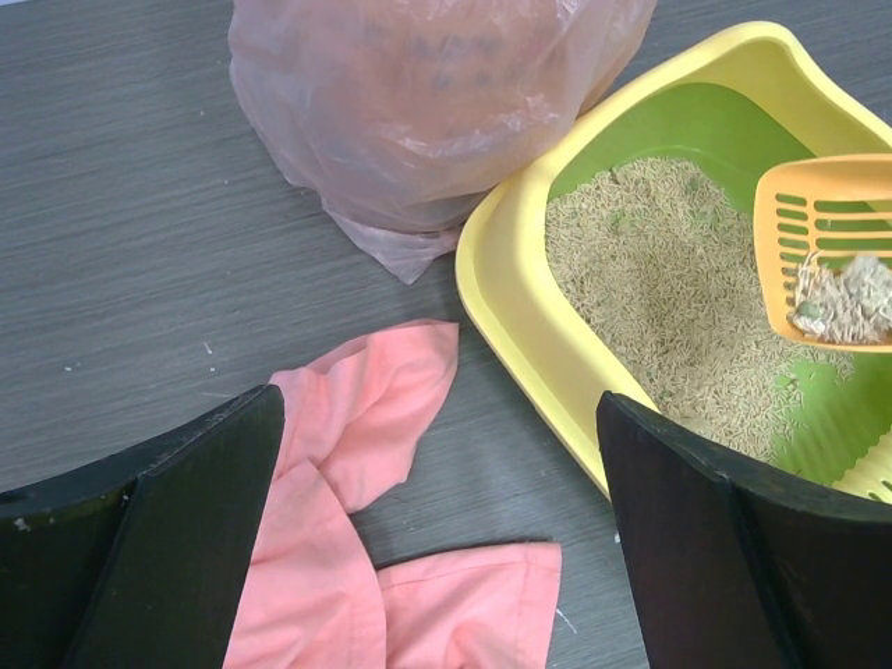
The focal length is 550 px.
Question: I'd like the distance from the camera to the pink cloth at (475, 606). Measure in inches. Number only.
Answer: 14.8

Question: Fingertips to the clumped litter at (648, 247), what's the distance, in inches? Number only.
Answer: 13.8

Question: quick check: the pink cloth left or right of the tool tip
Answer: right

Question: Left or right: where is the scoop relative to the jaws?
Answer: right

